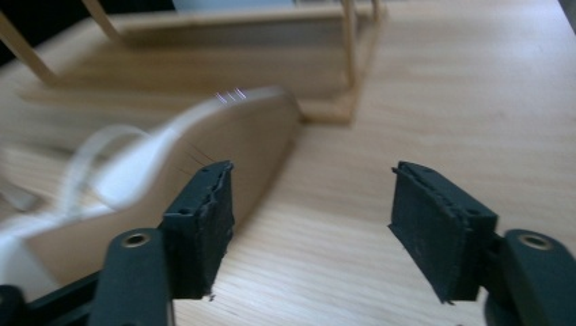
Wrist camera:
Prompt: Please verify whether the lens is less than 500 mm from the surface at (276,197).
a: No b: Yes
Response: b

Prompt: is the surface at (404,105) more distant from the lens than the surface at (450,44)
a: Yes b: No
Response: b

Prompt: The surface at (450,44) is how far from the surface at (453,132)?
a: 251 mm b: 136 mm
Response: b

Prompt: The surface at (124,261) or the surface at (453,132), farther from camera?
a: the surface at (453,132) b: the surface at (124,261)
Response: a

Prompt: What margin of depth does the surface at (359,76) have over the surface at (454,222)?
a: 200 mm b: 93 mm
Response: a

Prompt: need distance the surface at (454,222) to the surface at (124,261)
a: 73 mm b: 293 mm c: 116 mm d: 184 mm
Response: a

